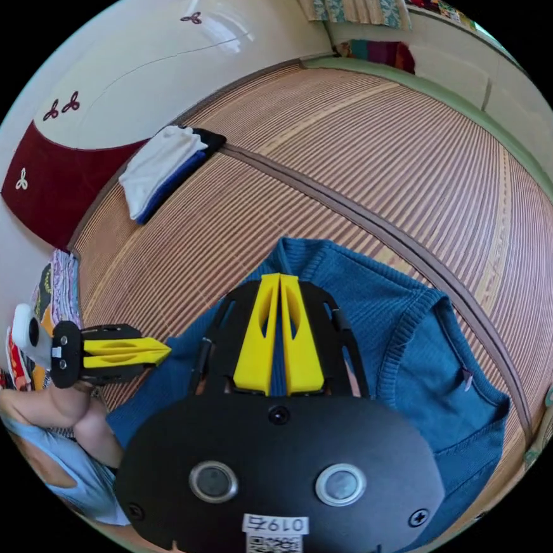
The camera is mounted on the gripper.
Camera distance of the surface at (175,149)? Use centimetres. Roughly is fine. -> Approximately 41 cm
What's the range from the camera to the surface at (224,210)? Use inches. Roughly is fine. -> Approximately 14 in
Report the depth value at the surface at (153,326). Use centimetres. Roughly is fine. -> Approximately 30 cm
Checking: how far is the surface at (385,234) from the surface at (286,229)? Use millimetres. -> Approximately 162 mm
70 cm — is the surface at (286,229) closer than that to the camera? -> Yep
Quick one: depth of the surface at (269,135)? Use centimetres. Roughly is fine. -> Approximately 39 cm
